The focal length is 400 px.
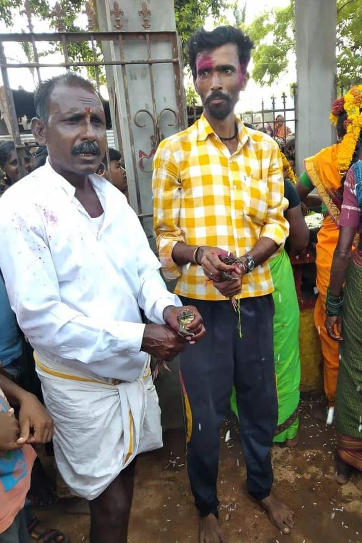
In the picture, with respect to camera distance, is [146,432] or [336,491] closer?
[146,432]

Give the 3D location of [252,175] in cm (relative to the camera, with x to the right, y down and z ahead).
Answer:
(37, -49, 204)

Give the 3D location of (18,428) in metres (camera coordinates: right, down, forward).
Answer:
(-0.53, 0.51, 1.31)

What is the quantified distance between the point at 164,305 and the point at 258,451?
1193 mm

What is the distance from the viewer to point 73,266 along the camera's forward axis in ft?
4.60

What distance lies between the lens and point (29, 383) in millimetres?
2303

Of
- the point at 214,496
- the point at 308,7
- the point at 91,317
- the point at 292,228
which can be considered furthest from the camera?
the point at 308,7

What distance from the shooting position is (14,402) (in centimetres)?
150

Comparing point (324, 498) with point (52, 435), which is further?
point (324, 498)

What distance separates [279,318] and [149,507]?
4.67ft

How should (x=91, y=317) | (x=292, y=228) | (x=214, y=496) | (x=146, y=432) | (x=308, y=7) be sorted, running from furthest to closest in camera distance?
1. (x=308, y=7)
2. (x=292, y=228)
3. (x=214, y=496)
4. (x=146, y=432)
5. (x=91, y=317)

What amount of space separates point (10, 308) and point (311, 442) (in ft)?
7.46

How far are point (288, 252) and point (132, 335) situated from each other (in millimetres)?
1953

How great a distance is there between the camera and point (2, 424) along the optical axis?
49.8 inches

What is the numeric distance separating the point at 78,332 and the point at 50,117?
2.62 feet

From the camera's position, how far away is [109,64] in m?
2.52

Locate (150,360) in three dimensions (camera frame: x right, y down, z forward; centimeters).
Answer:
(-15, 45, 203)

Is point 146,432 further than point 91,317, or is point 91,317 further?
point 146,432

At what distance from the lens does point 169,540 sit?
2.21m

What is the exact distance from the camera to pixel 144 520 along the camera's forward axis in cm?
235

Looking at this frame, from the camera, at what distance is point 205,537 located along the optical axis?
215 cm

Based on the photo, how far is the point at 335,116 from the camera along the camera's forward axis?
2809mm

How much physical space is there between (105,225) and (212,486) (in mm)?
1552
